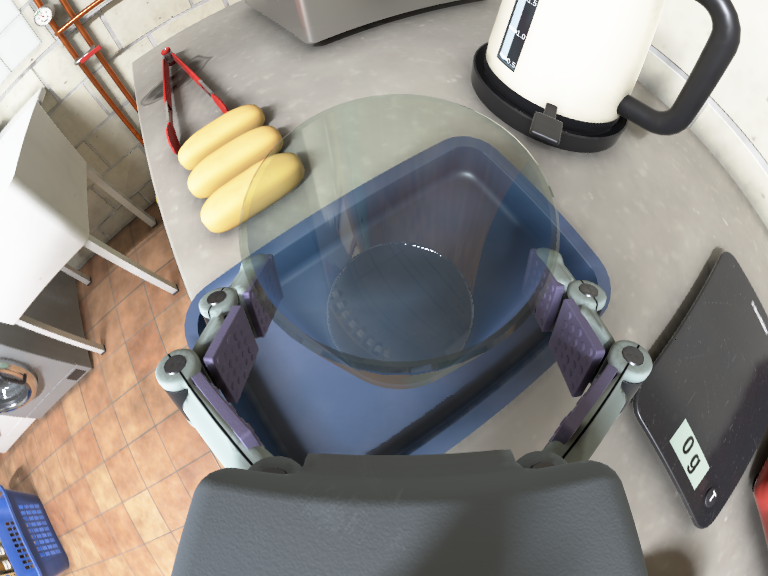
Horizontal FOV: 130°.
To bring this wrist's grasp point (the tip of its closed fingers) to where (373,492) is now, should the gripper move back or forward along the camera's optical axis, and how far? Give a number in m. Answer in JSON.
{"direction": "back", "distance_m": 0.095}

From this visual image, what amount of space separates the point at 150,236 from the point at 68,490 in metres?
1.386

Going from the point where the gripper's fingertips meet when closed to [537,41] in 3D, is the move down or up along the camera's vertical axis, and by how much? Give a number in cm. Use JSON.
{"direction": "up", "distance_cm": 19.1}

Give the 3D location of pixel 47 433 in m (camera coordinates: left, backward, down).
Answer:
(1.763, -1.011, 0.762)

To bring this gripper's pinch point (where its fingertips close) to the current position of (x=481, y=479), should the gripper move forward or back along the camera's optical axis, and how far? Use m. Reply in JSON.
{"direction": "back", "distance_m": 0.093}

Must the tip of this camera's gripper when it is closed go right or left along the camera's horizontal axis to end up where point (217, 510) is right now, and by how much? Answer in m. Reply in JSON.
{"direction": "left", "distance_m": 0.034}

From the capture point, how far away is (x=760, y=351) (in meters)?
0.175

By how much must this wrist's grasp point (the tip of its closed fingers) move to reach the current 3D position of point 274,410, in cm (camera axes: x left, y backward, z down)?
(8.0, -6.6, 8.8)

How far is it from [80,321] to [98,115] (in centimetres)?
97.1

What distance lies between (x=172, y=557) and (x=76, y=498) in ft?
2.113

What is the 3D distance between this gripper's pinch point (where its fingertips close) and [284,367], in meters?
0.122

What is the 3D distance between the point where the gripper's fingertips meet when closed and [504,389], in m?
0.093

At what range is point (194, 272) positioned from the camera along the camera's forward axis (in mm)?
246

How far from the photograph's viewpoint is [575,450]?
0.212 ft

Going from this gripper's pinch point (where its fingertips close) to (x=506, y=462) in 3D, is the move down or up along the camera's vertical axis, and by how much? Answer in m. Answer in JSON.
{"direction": "down", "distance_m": 0.038}

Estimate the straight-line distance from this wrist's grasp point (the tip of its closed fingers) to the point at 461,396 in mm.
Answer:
108

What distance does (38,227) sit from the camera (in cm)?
54.9

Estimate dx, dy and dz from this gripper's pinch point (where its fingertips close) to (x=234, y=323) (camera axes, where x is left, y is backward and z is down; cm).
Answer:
(5.6, 3.8, 1.8)

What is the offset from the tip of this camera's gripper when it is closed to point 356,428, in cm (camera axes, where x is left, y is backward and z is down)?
(2.5, -6.1, 9.6)

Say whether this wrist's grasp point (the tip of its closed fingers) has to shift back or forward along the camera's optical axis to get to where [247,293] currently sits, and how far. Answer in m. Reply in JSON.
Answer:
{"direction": "back", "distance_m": 0.027}
